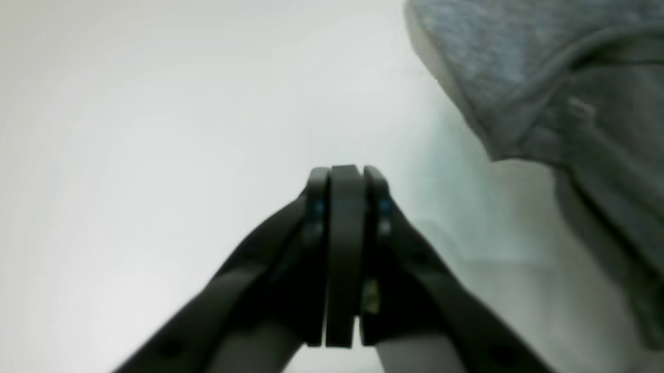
Prompt: Could you tell me how far apart the spot at pixel (x=114, y=94) and the spot at pixel (x=629, y=181) really are? No need to be exact. Spell it out.
Response: Ten inches

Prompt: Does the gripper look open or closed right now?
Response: It looks closed

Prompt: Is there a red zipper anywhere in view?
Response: No, there is no red zipper in view.

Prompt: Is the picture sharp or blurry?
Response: Rather blurry

Prompt: Say the depth of the spot at pixel (x=89, y=293). No need to be exact. Spell it out.
Response: Eight inches

Prompt: For the log: distance between the shirt @ (x=630, y=108) and the spot at pixel (x=191, y=257)? No need to be exact. Spell it out.
Response: Nine inches

Prompt: Tell me how far into the scene the shirt @ (x=630, y=108) sits, measured from the camera. No need to be exact. Spell it out.
Response: Eight inches

